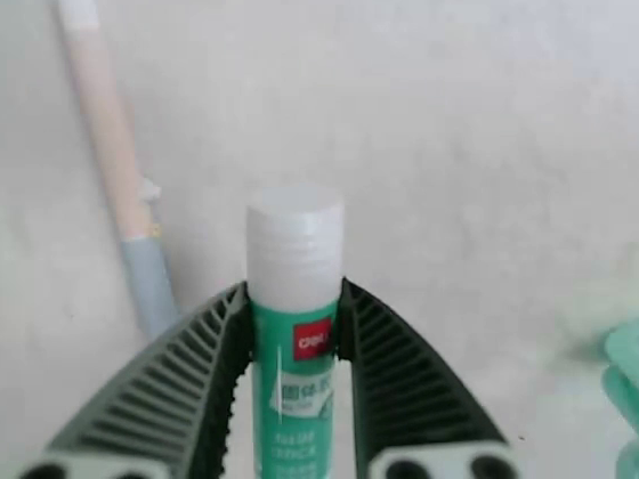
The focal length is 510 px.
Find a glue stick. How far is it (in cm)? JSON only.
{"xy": [294, 221], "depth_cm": 11.2}
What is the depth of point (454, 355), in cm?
21.7
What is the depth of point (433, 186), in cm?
20.1
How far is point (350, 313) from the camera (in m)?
0.120
